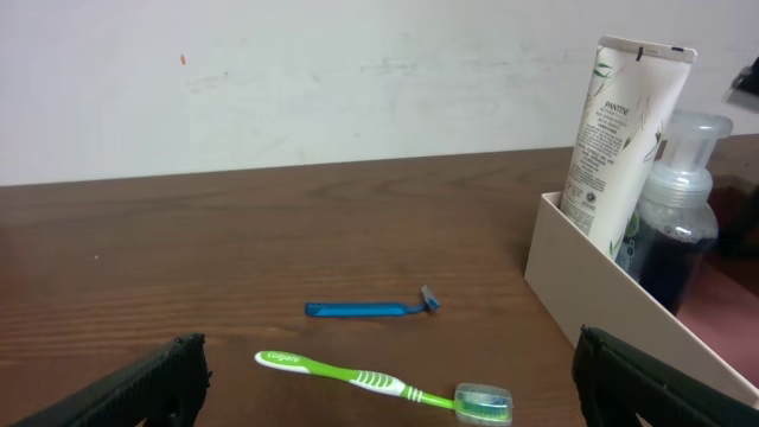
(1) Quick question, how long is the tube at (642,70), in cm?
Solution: around 12.8 cm
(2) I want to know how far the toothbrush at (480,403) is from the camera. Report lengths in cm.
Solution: The toothbrush at (480,403) sits about 24.7 cm away.
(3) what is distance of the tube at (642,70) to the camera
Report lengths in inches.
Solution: Around 9.3 in.
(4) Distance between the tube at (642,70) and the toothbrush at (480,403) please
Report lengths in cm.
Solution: It comes to 23.3 cm.
